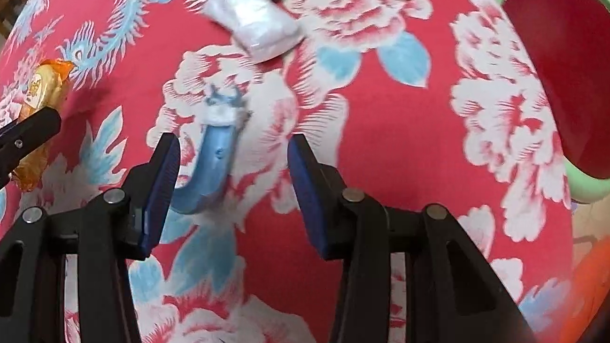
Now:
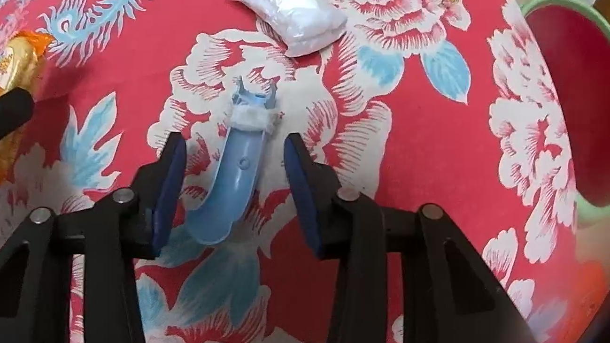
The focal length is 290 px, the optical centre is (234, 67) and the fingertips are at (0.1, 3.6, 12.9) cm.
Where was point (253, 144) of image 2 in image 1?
[225, 137]
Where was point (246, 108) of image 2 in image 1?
[216, 108]
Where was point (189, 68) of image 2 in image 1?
[178, 81]
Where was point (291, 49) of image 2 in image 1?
[253, 57]
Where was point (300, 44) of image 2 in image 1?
[258, 52]
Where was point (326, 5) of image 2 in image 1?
[281, 17]
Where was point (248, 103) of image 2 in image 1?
[218, 104]
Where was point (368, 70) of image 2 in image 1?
[326, 67]
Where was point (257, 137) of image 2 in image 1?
[227, 131]
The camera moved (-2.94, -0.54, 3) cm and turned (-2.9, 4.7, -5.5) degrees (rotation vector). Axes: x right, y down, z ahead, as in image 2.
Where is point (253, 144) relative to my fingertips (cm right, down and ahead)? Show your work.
Same point in image 1: (225, 137)
Lens distortion: small
Corrected for the turn = (225, 137) rotated by (2.9, -4.7, 5.5) degrees = (195, 120)
Parallax in x = 195 - 253 = -58 px
Pixels from centre = 195 - 234 = -39 px
Depth = (focal length * move right - pixels from centre * move ahead) / parallax = (290 * (-2.94) - (-39) * 3) / (-58) = (-852.6 - (-117)) / (-58) = -735.6 / (-58) = 12.7 cm
Right of the camera = (x - centre x) * depth / focal length = (253 - 234) * 12.7 / 290 = 0.8 cm
Down from the camera = (y - centre y) * depth / focal length = (144 - 67) * 12.7 / 290 = 3.4 cm
Offset = (right, down, depth) - fingertips = (0.8, 3.4, 12.7) - (0.1, 3.6, 12.9) = (0.7, -0.2, -0.2) cm
Between the fingers? yes
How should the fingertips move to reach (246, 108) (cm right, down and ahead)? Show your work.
Same point in image 1: (216, 108)
Lens distortion: small
Corrected for the turn = (216, 108) rotated by (2.9, -4.7, 5.5) degrees = (189, 90)
Parallax in x = 189 - 246 = -57 px
Pixels from centre = 189 - 234 = -45 px
Depth = (focal length * move right - pixels from centre * move ahead) / parallax = (290 * (-2.94) - (-45) * 3) / (-57) = (-852.6 - (-135)) / (-57) = -717.6 / (-57) = 12.6 cm
Right of the camera = (x - centre x) * depth / focal length = (246 - 234) * 12.6 / 290 = 0.5 cm
Down from the camera = (y - centre y) * depth / focal length = (108 - 67) * 12.6 / 290 = 1.8 cm
Offset = (right, down, depth) - fingertips = (0.5, 1.8, 12.6) - (0.1, 3.6, 12.9) = (0.4, -1.8, -0.3) cm
Between the fingers? no
